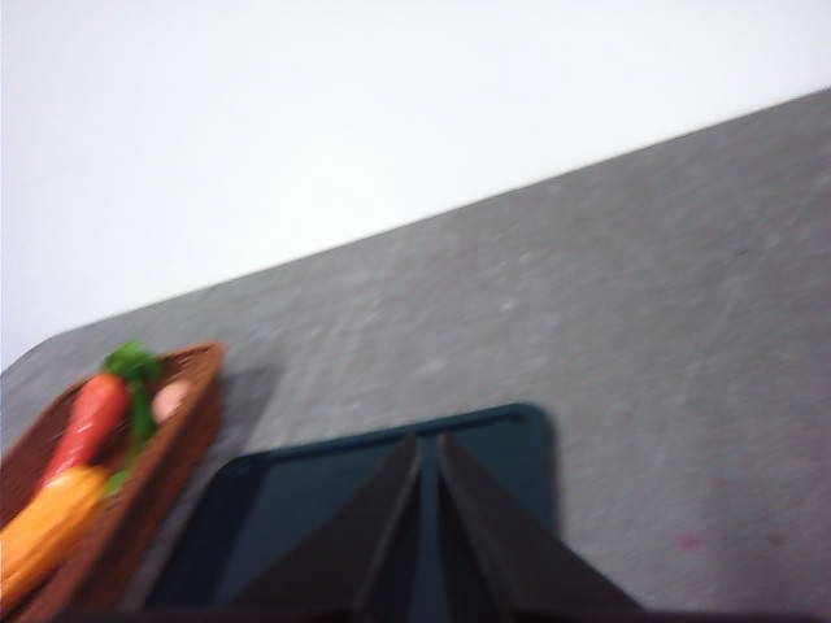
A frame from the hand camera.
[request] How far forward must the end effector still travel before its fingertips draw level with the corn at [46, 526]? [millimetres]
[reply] about 221 mm
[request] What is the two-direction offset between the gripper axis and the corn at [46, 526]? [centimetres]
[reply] 26.4 cm to the left, then 21.5 cm down
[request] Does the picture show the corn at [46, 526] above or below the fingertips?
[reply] below
